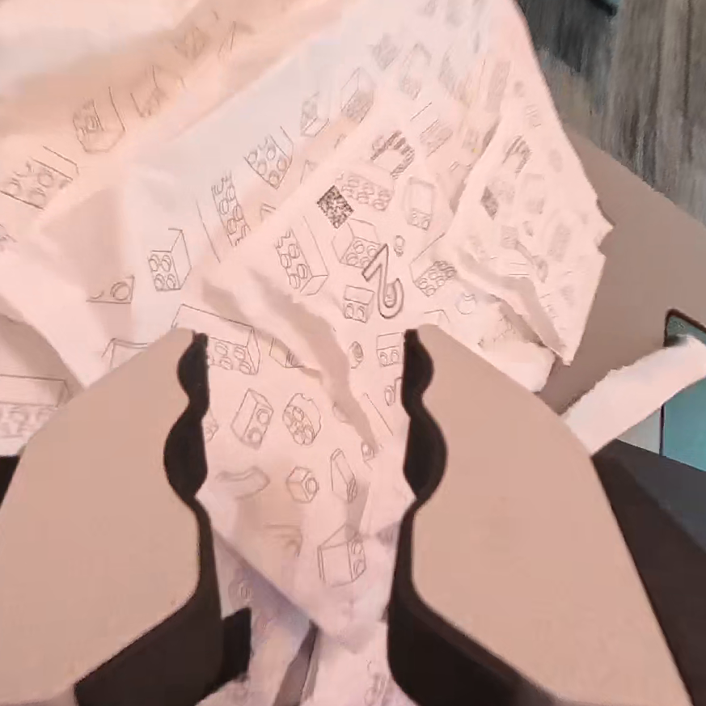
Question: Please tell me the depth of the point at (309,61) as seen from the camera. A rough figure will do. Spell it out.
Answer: Twenty centimetres

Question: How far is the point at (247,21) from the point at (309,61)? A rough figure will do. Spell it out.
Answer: Three centimetres

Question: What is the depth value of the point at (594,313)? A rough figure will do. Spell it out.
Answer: Thirty-four centimetres

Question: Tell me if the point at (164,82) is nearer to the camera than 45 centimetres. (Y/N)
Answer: Y

